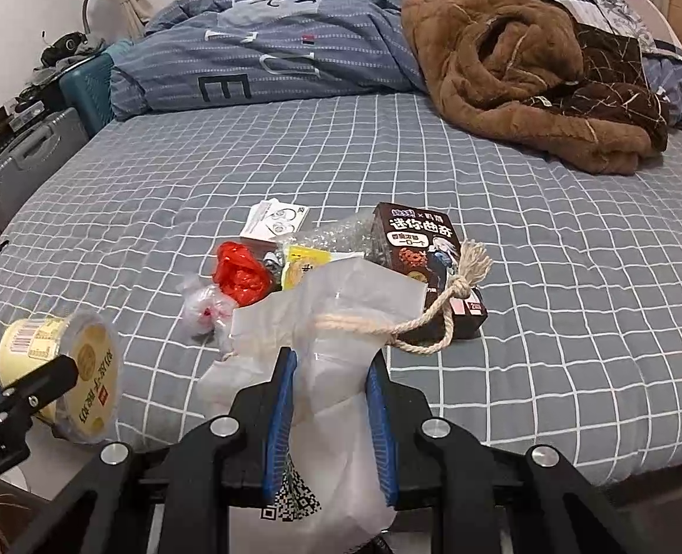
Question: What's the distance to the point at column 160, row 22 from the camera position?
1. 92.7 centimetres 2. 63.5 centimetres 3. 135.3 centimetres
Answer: 1.

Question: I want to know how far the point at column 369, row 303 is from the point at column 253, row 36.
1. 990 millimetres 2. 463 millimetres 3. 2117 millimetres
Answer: 1.

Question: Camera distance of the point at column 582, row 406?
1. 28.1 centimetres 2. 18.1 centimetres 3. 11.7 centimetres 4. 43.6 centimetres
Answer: 1.

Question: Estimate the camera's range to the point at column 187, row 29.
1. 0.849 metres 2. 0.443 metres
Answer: 1.

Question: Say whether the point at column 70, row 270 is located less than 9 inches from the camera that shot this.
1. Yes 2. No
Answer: 2.

